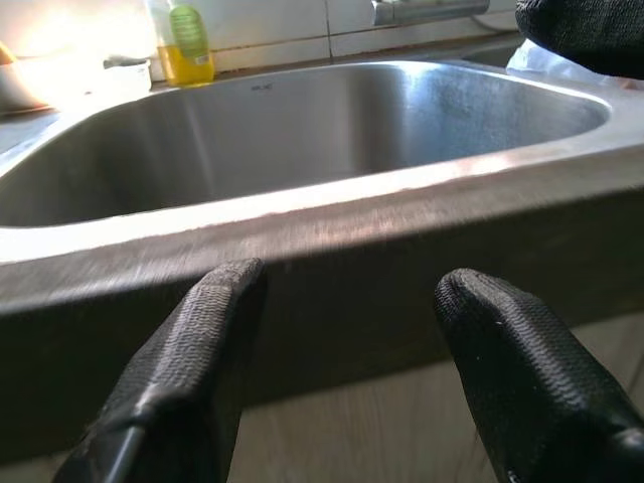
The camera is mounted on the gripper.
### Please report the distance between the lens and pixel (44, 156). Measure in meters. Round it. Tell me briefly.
Pixel (44, 156) has a depth from the camera of 0.35 m.

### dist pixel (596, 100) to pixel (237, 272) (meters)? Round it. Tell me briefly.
Pixel (596, 100) and pixel (237, 272) sit about 0.33 m from each other.

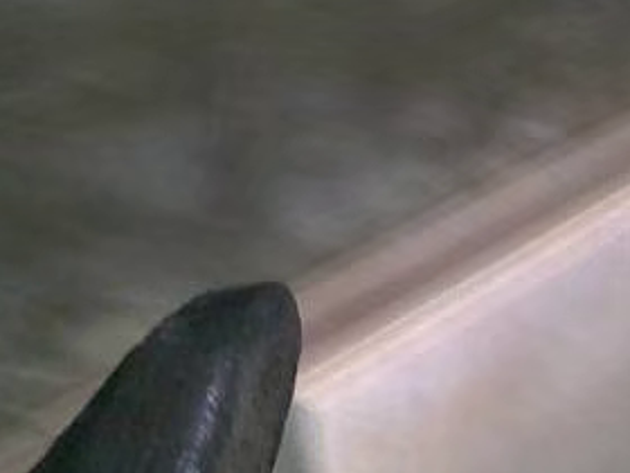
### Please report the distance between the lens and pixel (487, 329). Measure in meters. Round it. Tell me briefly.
Pixel (487, 329) has a depth from the camera of 0.22 m.

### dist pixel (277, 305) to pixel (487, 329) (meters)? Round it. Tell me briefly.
Pixel (277, 305) and pixel (487, 329) sit about 0.13 m from each other.

